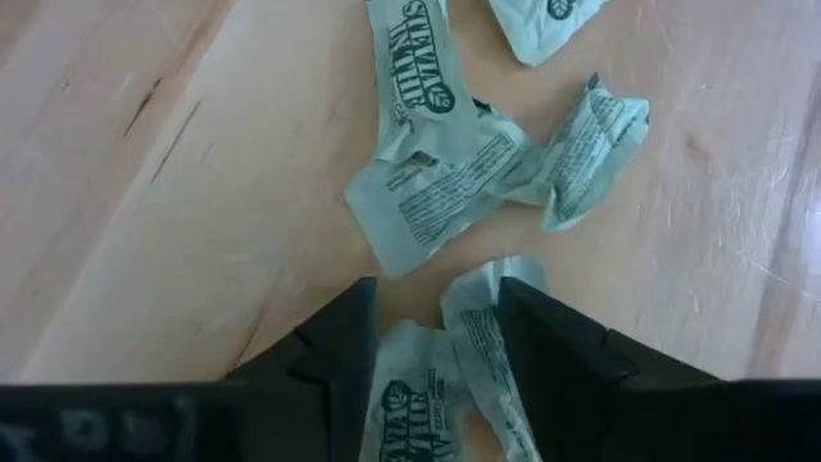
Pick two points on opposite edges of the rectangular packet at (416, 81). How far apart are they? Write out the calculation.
True size ≈ 2.3 cm
Endpoints: (377, 83), (463, 79)
Size in pixels = √((463 - 377)² + (83 - 79)²) = 86 px
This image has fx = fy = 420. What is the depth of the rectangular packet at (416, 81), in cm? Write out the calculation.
Depth = focal length · true size / size in pixels = 420 · 2.3 / 86 = 11.2 cm
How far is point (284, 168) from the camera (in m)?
0.112
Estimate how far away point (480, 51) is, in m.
0.125
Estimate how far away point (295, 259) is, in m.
0.109
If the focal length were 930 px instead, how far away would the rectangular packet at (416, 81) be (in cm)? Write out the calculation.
Depth = focal length · true size / size in pixels = 930 · 2.3 / 86 = 24.9 cm
